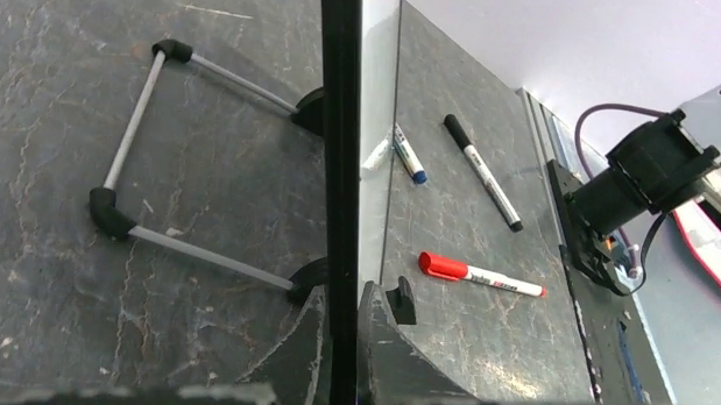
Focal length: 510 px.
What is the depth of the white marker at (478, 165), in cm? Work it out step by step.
Actual size ≈ 14.0 cm
Endpoints: (446, 115), (519, 229)
Size in the image = sqrt((519 - 446)^2 + (229 - 115)^2) = 135 px
Distance from the camera = focal length * actual size / size in the image = 510 * 14.0 / 135 = 52.9 cm
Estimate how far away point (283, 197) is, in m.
0.304
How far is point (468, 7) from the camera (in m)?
0.741
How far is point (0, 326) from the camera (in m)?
0.173
